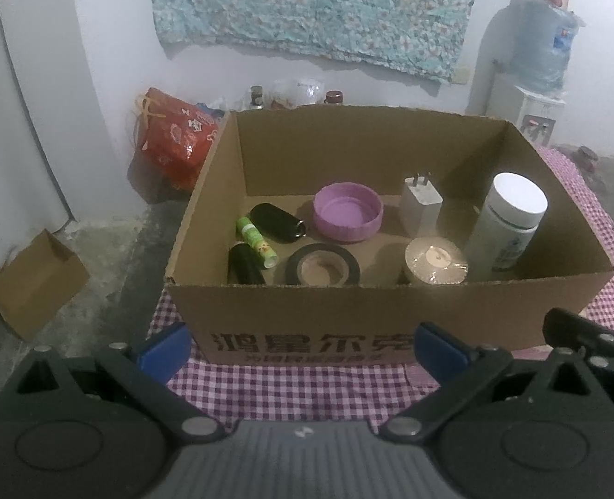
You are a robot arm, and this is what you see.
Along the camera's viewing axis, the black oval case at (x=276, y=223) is forty-four centimetres out.
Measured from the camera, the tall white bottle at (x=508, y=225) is thirty-one centimetres away.
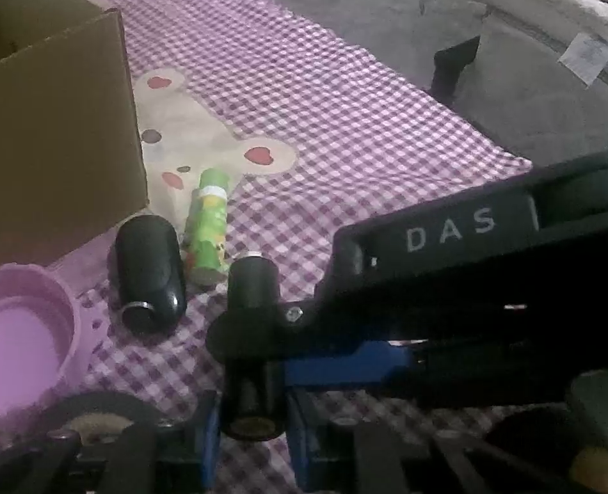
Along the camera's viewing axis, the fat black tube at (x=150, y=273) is nineteen centimetres out.
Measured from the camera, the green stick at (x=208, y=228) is twenty-two centimetres away.
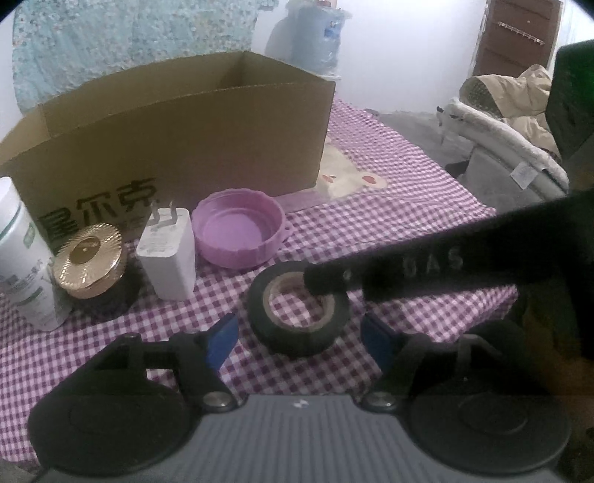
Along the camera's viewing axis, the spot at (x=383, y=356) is eleven centimetres out.
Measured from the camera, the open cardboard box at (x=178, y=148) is eighteen centimetres away.
